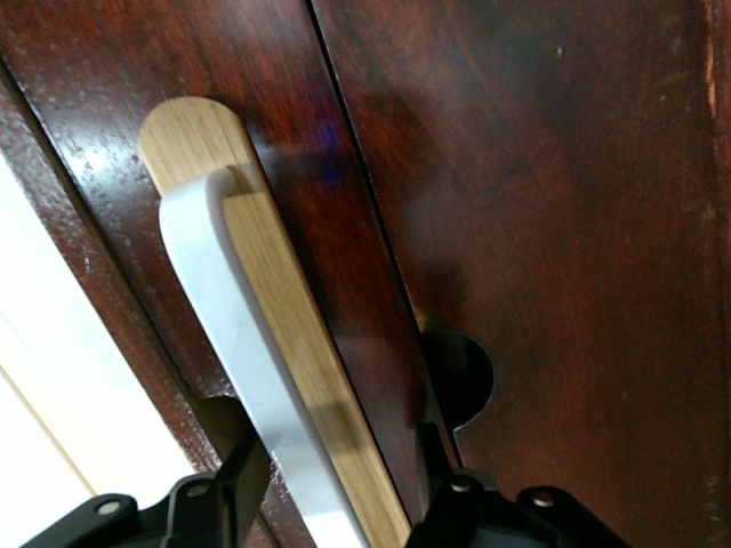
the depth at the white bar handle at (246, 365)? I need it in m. I'd estimate 0.113 metres.
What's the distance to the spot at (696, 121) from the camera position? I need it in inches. Looks like 5.0 inches.
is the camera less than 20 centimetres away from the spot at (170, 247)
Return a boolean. true
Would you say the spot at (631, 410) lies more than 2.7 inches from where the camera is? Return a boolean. true
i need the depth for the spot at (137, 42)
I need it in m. The camera is 0.114 metres from the spot at (137, 42).
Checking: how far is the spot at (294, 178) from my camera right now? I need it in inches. Approximately 5.0 inches.
